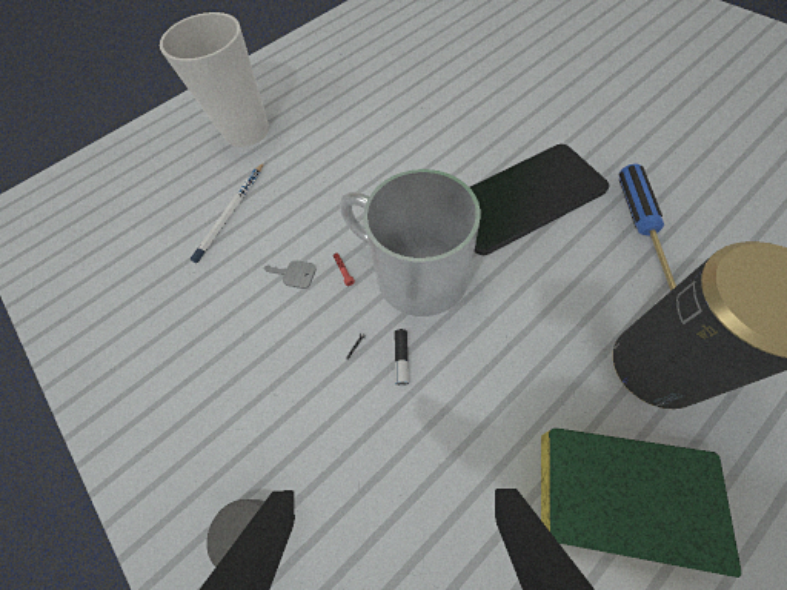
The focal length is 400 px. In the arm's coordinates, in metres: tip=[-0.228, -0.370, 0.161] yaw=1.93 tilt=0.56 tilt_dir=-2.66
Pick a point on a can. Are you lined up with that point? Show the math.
Can: at (710, 329)
Where the gripper would land: (412, 502)
Gap right in the picture: about 0.159 m
Gap up in the picture: about 0.078 m
Picture right, in the arm's axes = (cos(yaw), sin(yaw)) = (cos(1.93), sin(1.93)) = (-0.352, 0.936)
Picture up, in the arm's axes = (-sin(yaw), cos(yaw)) = (-0.936, -0.352)
Move = gap right * picture right + gap up * picture up = 0.159 * (-0.352, 0.936) + 0.078 * (-0.936, -0.352) = (-0.129, 0.121) m
Target = tip + move = (-0.228, -0.370) + (-0.129, 0.121) = (-0.357, -0.249) m
Distance to move = sqrt((-0.129)^2 + 0.121^2) = 0.177 m
Lined up (within 0.02 m)? 0.177 >= 0.02, so no
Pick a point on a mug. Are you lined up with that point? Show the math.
Mug: at (418, 231)
Where the gripper would land: (412, 502)
Gap right in the picture: about 0.013 m
Gap up in the picture: about 0.219 m
Picture right, in the arm's axes = (cos(yaw), sin(yaw)) = (cos(1.93), sin(1.93)) = (-0.352, 0.936)
Picture up, in the arm's axes = (-sin(yaw), cos(yaw)) = (-0.936, -0.352)
Move = gap right * picture right + gap up * picture up = 0.013 * (-0.352, 0.936) + 0.219 * (-0.936, -0.352) = (-0.210, -0.065) m
Target = tip + move = (-0.228, -0.370) + (-0.210, -0.065) = (-0.438, -0.435) m
Distance to move = sqrt((-0.210)^2 + (-0.065)^2) = 0.220 m
Lined up (within 0.02 m)? 0.220 >= 0.02, so no
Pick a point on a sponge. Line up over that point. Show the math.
Sponge: at (638, 500)
Where the gripper would land: (412, 502)
Gap right in the picture: about 0.137 m
Gap up in the picture: about 0.001 m
Picture right, in the arm's axes = (cos(yaw), sin(yaw)) = (cos(1.93), sin(1.93)) = (-0.352, 0.936)
Picture up, in the arm's axes = (-sin(yaw), cos(yaw)) = (-0.936, -0.352)
Move = gap right * picture right + gap up * picture up = 0.137 * (-0.352, 0.936) + 0.001 * (-0.936, -0.352) = (-0.049, 0.128) m
Target = tip + move = (-0.228, -0.370) + (-0.049, 0.128) = (-0.277, -0.242) m
Distance to move = sqrt((-0.049)^2 + 0.128^2) = 0.137 m
Already lined up (within 0.02 m)? 0.137 >= 0.02, so no
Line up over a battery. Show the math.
Battery: at (401, 358)
Where the gripper would land: (412, 502)
Gap right in the picture: about -0.005 m
Gap up in the picture: about 0.100 m
Picture right, in the arm's axes = (cos(yaw), sin(yaw)) = (cos(1.93), sin(1.93)) = (-0.352, 0.936)
Picture up, in the arm's axes = (-sin(yaw), cos(yaw)) = (-0.936, -0.352)
Move = gap right * picture right + gap up * picture up = -0.005 * (-0.352, 0.936) + 0.100 * (-0.936, -0.352) = (-0.092, -0.040) m
Target = tip + move = (-0.228, -0.370) + (-0.092, -0.040) = (-0.320, -0.410) m
Distance to move = sqrt((-0.092)^2 + (-0.040)^2) = 0.100 m
Already lined up (within 0.02 m)? 0.100 >= 0.02, so no
